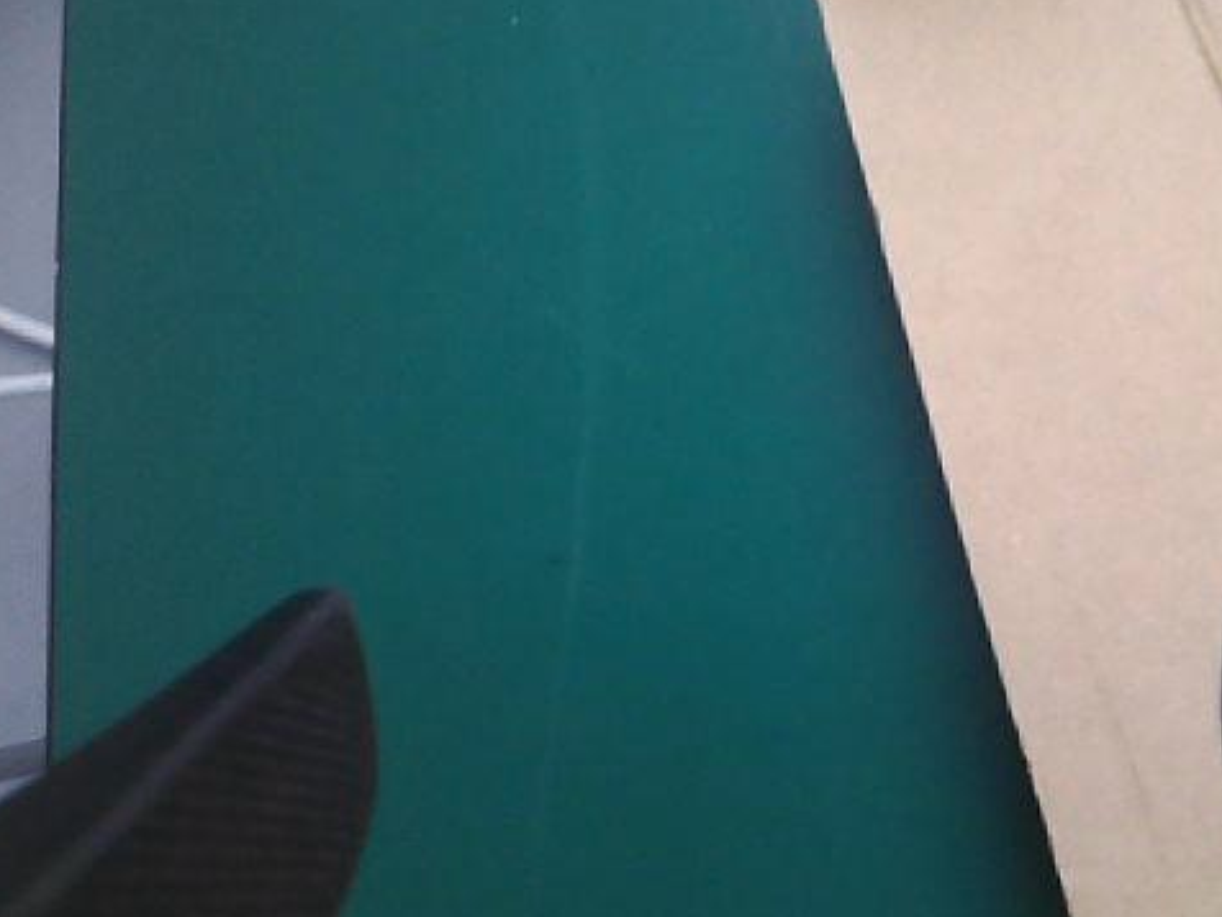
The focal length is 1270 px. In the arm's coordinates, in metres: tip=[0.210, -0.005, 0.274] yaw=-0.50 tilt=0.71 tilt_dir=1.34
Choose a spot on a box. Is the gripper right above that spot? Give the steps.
Box: at (1202, 345)
Where the gripper would land: (984, 714)
Offset right in the picture: about 0.063 m
Offset up in the picture: about 0.088 m
Picture right, in the arm's axes = (cos(yaw), sin(yaw)) = (cos(-0.50), sin(-0.50)) = (0.878, -0.479)
Picture up, in the arm's axes = (-sin(yaw), cos(yaw)) = (0.479, 0.878)
Move = offset right * picture right + offset up * picture up = 0.063 * (0.878, -0.479) + 0.088 * (0.479, 0.878) = (0.097, 0.047) m
Goal = tip + move = (0.210, -0.005) + (0.097, 0.047) = (0.307, 0.042) m
Length of the move = sqrt(0.097^2 + 0.047^2) = 0.108 m
Lined up (within 0.02 m)? 0.108 >= 0.02, so no
